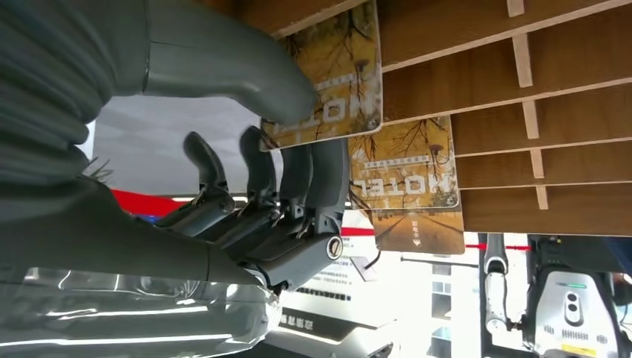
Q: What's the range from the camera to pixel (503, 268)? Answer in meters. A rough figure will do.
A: 1.53 m
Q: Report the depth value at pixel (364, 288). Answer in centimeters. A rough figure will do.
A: 456 cm
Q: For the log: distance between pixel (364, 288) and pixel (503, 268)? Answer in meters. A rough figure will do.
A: 3.23 m
